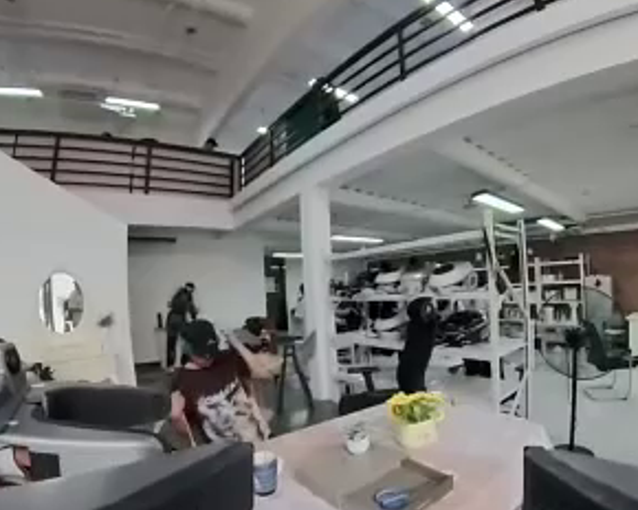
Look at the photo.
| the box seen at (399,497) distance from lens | 2 ft |
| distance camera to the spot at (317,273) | 12 ft |
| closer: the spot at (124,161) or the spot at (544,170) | The spot at (544,170) |
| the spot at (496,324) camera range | 6 ft |
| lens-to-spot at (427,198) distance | 16 ft |
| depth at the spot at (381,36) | 10 ft |
